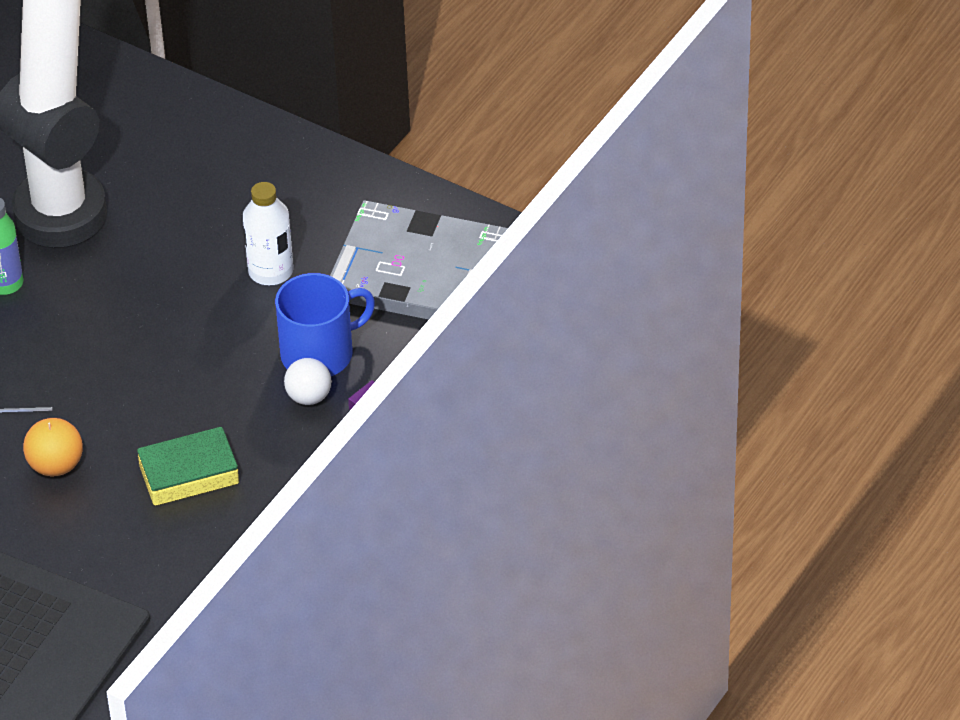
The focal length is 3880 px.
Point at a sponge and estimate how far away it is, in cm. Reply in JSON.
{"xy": [188, 466], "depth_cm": 459.2}
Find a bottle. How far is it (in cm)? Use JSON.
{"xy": [267, 236], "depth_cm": 477.0}
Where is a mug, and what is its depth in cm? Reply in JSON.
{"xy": [318, 320], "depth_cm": 477.2}
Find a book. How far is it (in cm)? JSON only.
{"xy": [410, 257], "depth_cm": 483.0}
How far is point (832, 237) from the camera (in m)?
5.964
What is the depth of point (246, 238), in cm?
479.4
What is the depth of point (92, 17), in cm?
572.1
